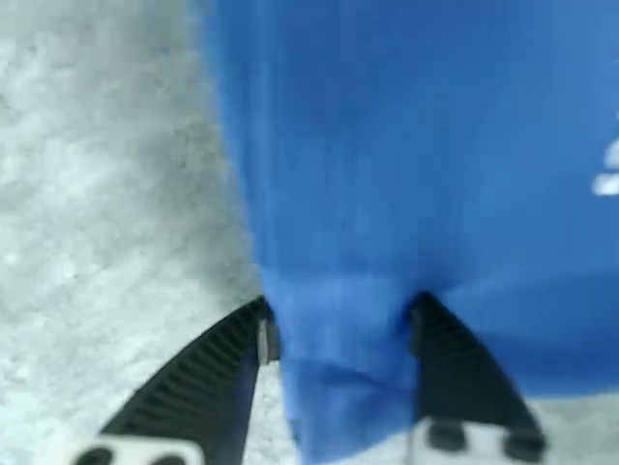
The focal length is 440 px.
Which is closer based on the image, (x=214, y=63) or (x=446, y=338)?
(x=214, y=63)

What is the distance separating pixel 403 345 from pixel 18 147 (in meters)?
0.105

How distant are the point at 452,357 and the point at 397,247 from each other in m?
0.029

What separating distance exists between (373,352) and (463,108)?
0.069 meters

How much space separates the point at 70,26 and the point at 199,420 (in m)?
0.076

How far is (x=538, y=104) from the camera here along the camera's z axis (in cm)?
9.5

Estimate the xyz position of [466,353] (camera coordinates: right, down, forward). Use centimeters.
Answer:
(3.6, 2.8, 10.1)

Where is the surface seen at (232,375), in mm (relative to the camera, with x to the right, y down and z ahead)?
(-17, 31, 97)

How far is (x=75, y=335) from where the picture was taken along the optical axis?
4.43 inches

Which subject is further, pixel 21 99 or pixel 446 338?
pixel 446 338

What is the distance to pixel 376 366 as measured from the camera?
0.126 metres

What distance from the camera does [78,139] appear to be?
87 millimetres

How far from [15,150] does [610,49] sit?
0.125 meters

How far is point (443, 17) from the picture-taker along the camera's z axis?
0.084 m

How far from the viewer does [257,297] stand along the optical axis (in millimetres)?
112

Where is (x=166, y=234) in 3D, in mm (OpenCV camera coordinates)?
(-33, 0, 101)

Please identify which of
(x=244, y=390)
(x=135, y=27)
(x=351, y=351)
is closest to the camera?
(x=135, y=27)

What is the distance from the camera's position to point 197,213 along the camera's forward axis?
99 mm

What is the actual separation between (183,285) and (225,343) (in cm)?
1.8

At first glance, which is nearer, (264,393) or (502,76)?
(502,76)

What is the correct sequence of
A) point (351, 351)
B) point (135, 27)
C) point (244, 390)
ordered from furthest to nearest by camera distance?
point (351, 351), point (244, 390), point (135, 27)

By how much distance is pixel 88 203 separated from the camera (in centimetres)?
9.5

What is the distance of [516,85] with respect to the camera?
93 millimetres
